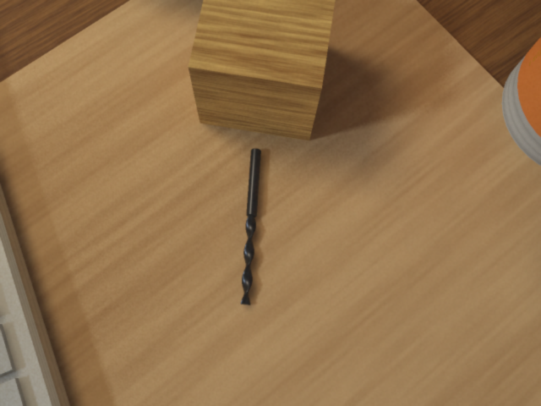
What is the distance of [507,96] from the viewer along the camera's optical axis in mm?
235

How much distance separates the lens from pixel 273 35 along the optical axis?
19.6 centimetres

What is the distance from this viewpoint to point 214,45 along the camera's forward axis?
0.19 metres

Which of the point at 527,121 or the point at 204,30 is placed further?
the point at 527,121

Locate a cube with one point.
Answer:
[260, 64]

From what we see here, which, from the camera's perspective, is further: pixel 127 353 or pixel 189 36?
pixel 189 36

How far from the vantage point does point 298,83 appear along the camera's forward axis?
0.19m

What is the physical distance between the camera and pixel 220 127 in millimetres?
234

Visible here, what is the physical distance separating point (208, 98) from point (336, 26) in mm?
74

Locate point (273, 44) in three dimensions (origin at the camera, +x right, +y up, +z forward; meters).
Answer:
(0.001, 0.053, 0.195)

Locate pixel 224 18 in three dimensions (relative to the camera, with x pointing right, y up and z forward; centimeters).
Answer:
(-1.6, 6.3, 19.7)

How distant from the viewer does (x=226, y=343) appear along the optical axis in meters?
0.21

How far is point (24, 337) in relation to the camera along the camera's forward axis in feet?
0.64

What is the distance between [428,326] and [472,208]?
0.05 m

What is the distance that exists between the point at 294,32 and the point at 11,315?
136 mm

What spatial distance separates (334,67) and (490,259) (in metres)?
0.10

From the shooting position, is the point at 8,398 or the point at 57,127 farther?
the point at 57,127

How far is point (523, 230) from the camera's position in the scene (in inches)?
8.88
